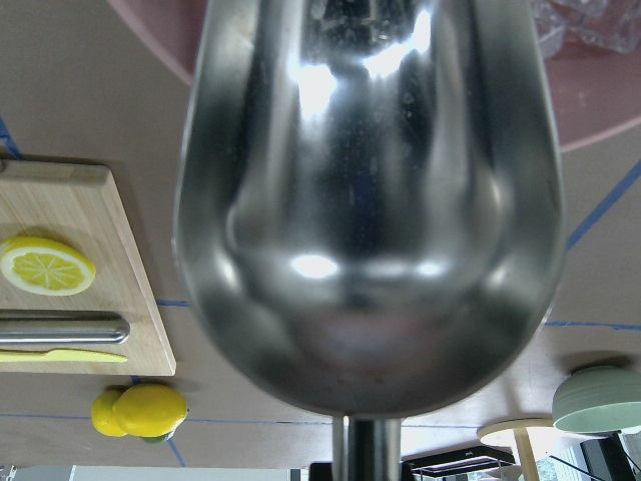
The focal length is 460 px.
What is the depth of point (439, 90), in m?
0.100
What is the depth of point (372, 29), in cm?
10.0
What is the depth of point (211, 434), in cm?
83.2
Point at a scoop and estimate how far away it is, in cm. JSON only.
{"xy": [368, 239], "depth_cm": 9.5}
